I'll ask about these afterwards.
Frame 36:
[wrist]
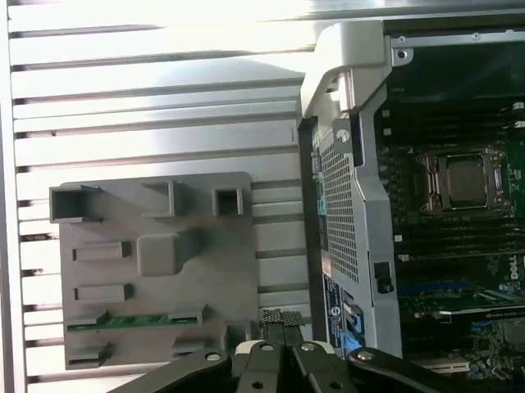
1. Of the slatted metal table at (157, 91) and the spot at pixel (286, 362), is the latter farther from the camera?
No.
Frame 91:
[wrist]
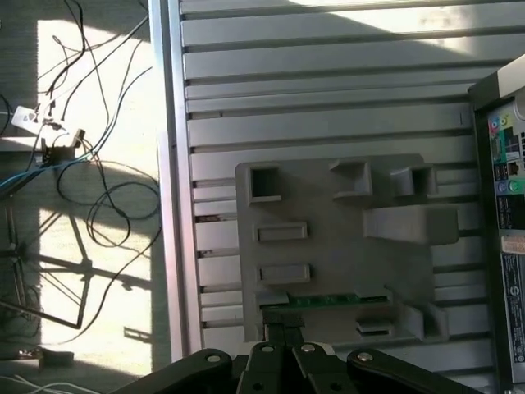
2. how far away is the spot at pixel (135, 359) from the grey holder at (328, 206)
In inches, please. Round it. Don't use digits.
Forty-four inches.
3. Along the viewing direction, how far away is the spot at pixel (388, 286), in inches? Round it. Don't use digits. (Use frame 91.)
Fourteen inches.
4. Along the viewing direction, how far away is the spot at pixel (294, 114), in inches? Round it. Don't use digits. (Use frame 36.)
Fifteen inches.
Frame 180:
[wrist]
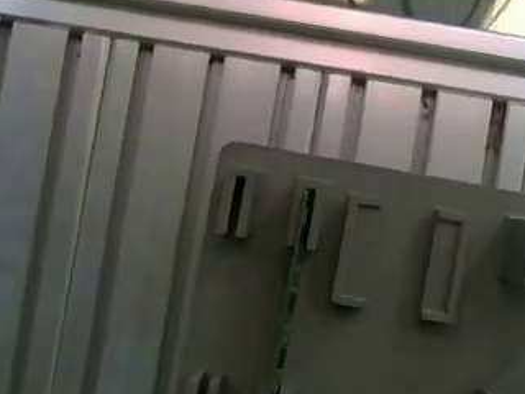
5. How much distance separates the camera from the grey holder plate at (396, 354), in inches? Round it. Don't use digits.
Fourteen inches.
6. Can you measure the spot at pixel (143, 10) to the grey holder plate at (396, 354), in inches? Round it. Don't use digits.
Nine inches.
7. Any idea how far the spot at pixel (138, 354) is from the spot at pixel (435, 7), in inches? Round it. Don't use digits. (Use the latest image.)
Forty inches.
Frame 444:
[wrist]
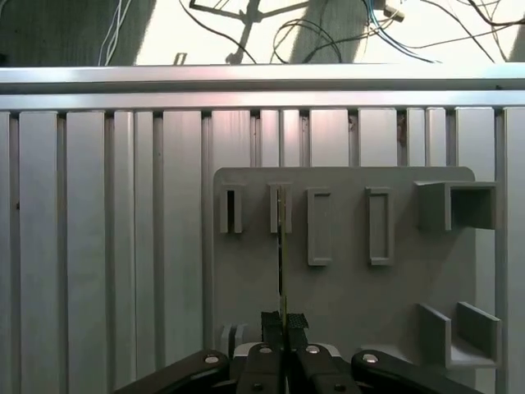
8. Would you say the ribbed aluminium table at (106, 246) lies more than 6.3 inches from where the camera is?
Yes.
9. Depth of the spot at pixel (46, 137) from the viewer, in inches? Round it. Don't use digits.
Ten inches.
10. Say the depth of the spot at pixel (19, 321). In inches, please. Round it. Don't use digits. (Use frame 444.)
Ten inches.
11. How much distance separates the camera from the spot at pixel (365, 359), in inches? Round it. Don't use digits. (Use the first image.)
Four inches.
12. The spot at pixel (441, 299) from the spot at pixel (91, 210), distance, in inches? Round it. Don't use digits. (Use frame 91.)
Forty-six inches.
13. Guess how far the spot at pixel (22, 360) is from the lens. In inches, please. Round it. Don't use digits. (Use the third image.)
Fourteen inches.
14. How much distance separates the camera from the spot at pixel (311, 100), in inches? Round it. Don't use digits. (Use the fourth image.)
Ten inches.
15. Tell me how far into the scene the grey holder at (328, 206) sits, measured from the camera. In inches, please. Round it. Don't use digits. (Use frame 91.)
Fourteen inches.
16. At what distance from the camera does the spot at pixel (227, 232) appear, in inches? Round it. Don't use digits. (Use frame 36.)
Fourteen inches.
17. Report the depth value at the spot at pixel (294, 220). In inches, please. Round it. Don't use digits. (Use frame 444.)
Ten inches.
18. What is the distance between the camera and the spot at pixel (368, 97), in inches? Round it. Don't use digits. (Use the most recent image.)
Ten inches.
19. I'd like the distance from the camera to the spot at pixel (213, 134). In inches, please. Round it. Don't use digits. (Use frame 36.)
Fifteen inches.
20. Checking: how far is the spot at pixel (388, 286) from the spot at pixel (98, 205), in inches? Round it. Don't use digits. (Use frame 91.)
Forty-four inches.
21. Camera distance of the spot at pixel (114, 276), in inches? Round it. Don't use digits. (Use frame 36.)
Fourteen inches.
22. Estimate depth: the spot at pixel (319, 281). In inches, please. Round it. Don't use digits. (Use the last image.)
Ten inches.
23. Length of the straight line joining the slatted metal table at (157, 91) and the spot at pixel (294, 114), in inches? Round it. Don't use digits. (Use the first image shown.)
Six inches.
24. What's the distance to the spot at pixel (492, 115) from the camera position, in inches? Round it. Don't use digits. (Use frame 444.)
Ten inches.
